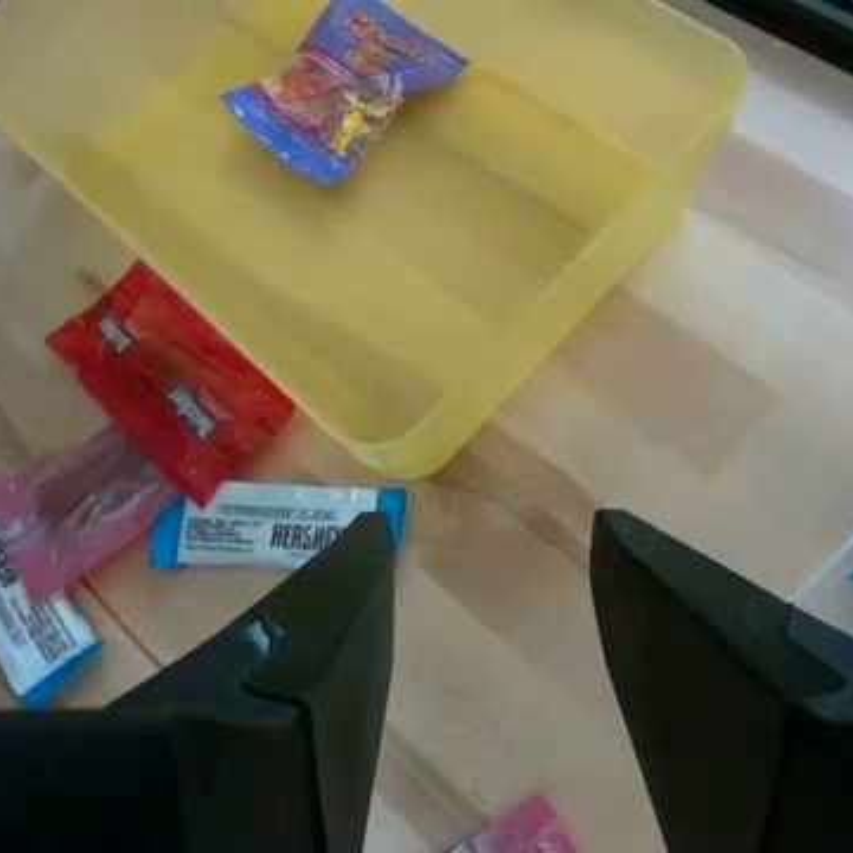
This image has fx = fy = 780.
The yellow bin at pixel column 399, row 285 stays where it is. Does the red packet at pixel column 197, row 411 need to be moved left or right to reach it? Answer: right
Looking at the gripper camera image, is the red packet at pixel column 197, row 411 wider than 0.02 meters? True or false? Answer: true
To be placed on the red packet at pixel column 197, row 411, does the purple packet at pixel column 313, row 110 have to go down or up in the frame? Answer: down
what's the camera-frame offset from the purple packet at pixel column 313, row 110 to the yellow bin at pixel column 399, row 285 (left/right, up/down, forward/back)? A rough figure will do. Answer: 0.04 meters to the right, then 0.08 meters down, then 0.02 meters back
